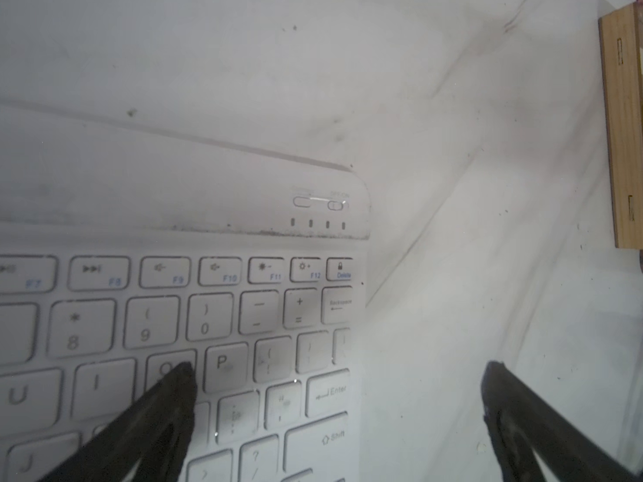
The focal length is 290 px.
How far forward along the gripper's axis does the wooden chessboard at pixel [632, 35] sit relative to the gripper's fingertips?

0.284m

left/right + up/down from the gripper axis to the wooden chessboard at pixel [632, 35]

0.302m to the right and 0.107m up

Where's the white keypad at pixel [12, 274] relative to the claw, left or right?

left

